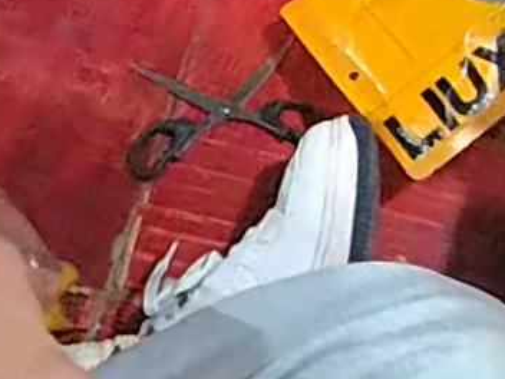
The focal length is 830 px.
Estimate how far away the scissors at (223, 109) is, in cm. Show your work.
Edge pixels: (125, 166), (321, 114)
Physical size across the view ≈ 14.8 cm
Size in pixels = sqrt((321 - 125)^2 + (166 - 114)^2) = 203 px
Depth = focal length * physical size / size in pixels = 830 * 14.8 / 203 = 60.5 cm
